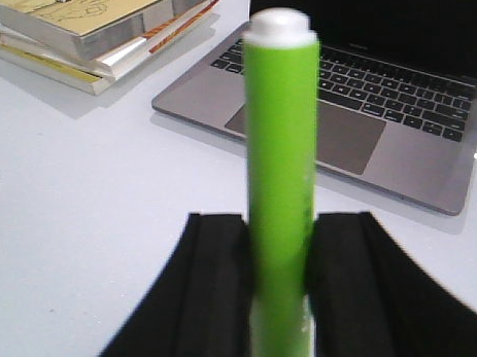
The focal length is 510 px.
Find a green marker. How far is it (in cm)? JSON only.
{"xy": [280, 46], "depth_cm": 8.8}
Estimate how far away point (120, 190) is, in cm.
42.0
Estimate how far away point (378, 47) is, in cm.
59.2
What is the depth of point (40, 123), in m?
0.483
